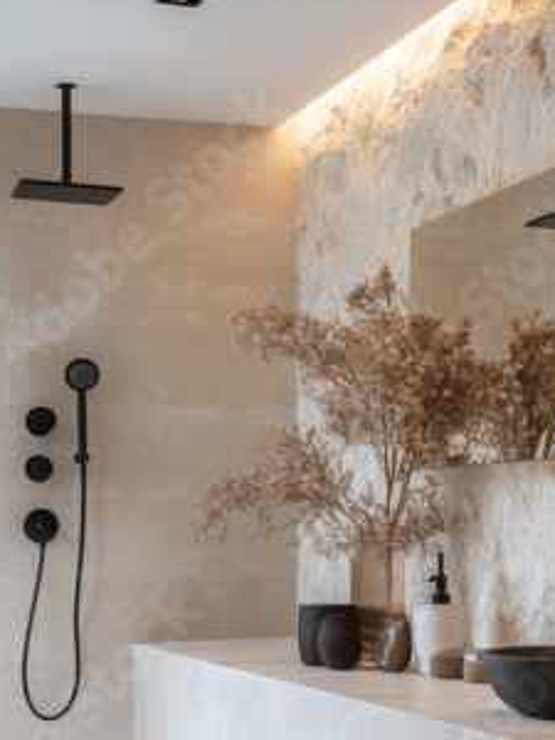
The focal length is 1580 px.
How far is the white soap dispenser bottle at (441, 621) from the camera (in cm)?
410.9
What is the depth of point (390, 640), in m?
4.230
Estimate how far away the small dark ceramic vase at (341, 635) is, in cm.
431.6
